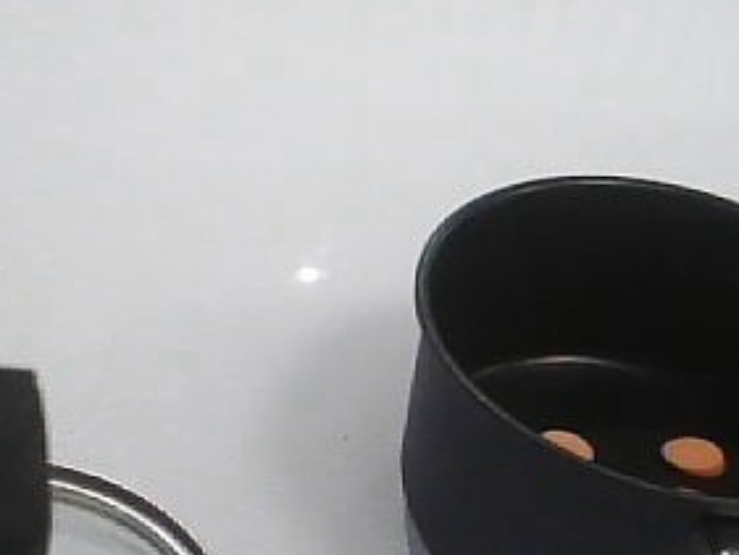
1. What's the depth of the point at (30, 359) in this frame?
a: 23 cm
b: 11 cm
c: 50 cm
c
2. How far is the point at (579, 67) from where the picture was taken?
a: 264 cm
b: 76 cm
c: 174 cm
d: 115 cm
b
3. So how far away from us is the point at (650, 17) in this picture?
a: 126 cm
b: 84 cm
c: 56 cm
b
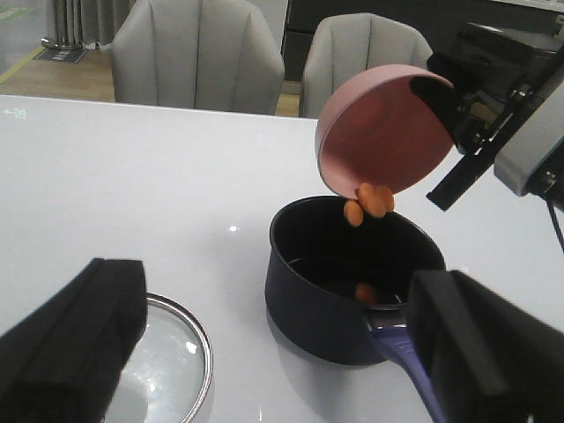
4. What's the depth of the point at (482, 264) in this frame?
a: 452 cm
b: 113 cm
c: 226 cm
d: 57 cm
d
5. How far is the point at (68, 386) from where the picture was taken?
a: 4 cm
b: 3 cm
c: 6 cm
d: 10 cm
c
6. So how far away from us is the point at (558, 388) in this picture?
a: 7 cm
b: 2 cm
c: 3 cm
a
